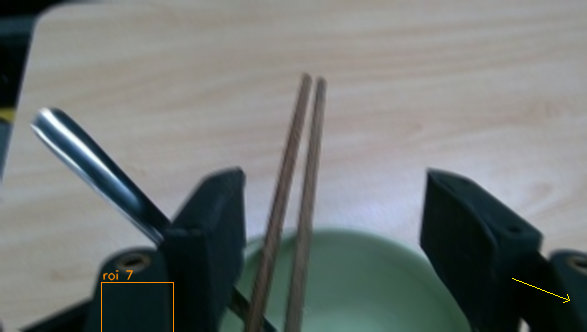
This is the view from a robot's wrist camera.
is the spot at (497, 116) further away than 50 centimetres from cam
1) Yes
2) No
2
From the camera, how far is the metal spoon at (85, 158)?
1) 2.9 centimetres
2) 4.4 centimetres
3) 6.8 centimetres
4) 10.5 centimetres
4
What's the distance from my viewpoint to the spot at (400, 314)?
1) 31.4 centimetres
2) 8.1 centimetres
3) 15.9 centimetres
3
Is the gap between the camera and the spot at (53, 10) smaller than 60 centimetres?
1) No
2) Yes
2
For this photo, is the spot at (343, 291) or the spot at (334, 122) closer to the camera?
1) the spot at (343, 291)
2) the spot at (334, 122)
1
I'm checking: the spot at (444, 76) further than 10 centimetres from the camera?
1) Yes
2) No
1
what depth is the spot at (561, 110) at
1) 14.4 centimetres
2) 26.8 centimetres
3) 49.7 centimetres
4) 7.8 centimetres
2
